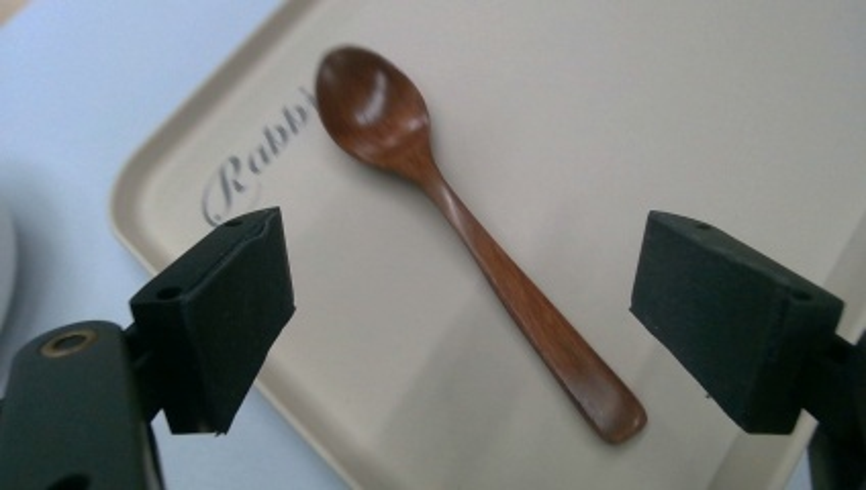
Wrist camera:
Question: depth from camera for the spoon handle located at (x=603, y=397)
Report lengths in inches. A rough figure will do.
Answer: 5 inches

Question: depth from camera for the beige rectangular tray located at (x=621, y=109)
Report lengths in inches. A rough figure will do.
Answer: 7 inches

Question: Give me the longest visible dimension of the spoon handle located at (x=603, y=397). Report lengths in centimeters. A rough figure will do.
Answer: 11 centimeters

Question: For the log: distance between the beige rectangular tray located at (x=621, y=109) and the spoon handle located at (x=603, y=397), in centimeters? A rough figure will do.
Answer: 11 centimeters

